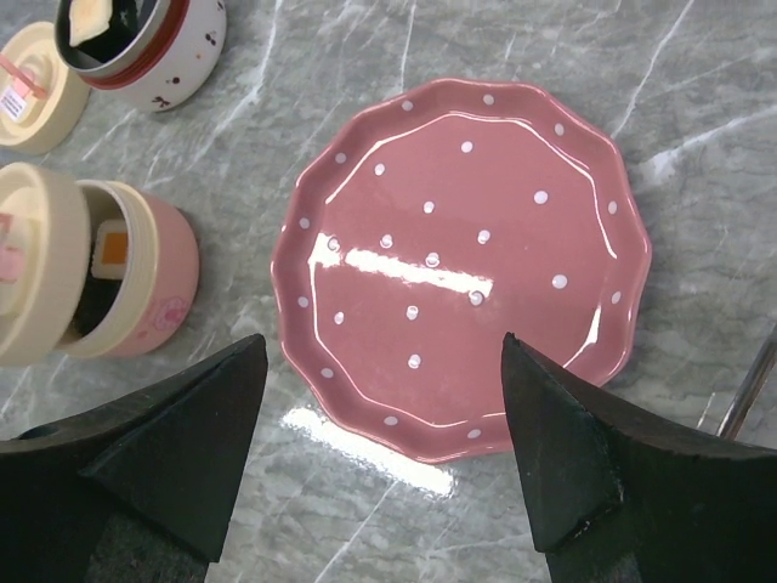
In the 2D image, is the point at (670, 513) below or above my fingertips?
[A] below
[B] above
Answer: A
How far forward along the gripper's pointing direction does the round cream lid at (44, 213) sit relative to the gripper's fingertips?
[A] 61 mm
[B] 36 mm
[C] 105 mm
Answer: C
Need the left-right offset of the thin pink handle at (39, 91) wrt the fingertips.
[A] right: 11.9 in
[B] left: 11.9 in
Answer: B
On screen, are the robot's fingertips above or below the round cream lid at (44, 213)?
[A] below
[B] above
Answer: A
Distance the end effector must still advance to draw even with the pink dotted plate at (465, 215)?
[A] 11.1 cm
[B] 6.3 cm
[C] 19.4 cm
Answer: A
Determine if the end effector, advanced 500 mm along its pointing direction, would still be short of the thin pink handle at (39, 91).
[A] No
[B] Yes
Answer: A
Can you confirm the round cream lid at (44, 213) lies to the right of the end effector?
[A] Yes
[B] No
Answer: B
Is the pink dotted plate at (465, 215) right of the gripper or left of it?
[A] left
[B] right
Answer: B
